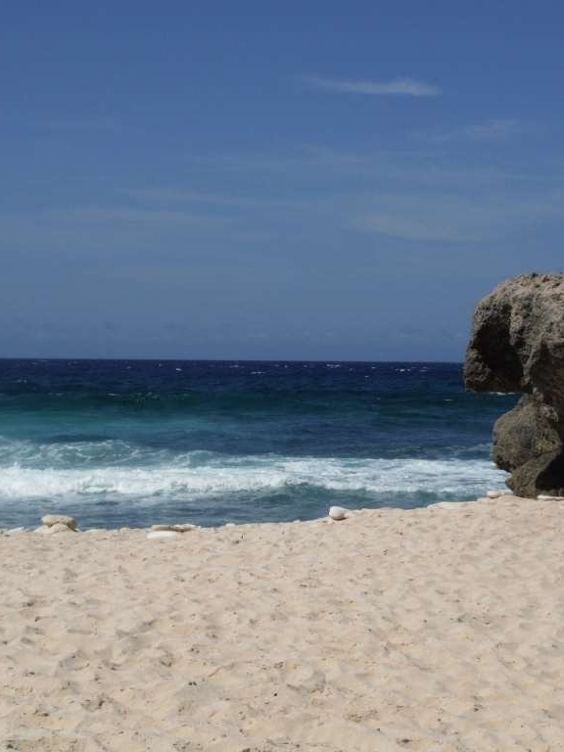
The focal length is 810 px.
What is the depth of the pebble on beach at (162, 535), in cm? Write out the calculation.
Opposite edges: (146, 535), (181, 535)
True size: about 34.9 cm
Size in the image = 181 - 146 = 35 px
Distance from the camera = focal length * true size / size in the image = 810 * 34.9 / 35 = 807.7 cm
